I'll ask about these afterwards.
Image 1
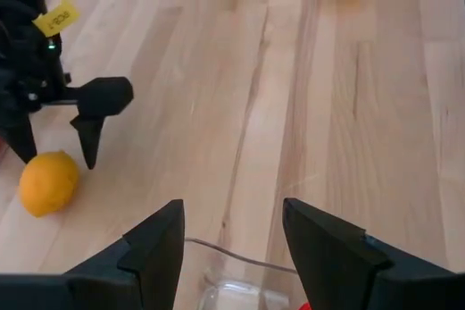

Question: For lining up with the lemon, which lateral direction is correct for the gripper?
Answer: left

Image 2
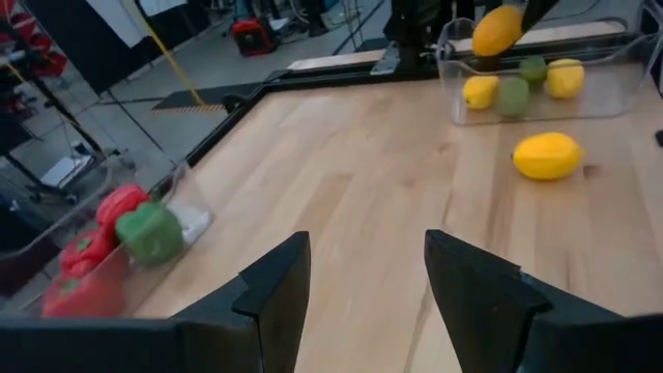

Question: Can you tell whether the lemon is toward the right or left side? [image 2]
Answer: right

